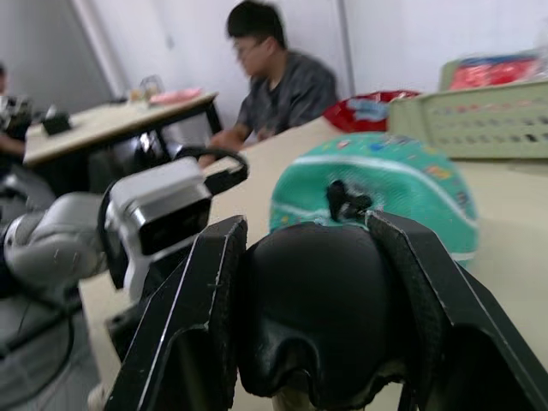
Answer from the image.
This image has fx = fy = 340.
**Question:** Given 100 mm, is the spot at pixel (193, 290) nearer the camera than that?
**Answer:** Yes

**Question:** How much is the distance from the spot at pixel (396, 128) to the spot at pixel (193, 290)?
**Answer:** 55.8 cm

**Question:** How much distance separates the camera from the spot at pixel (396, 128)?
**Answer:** 55.7 cm

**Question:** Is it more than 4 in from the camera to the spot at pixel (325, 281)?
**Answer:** No

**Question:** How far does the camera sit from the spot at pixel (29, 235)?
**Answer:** 27.3 cm

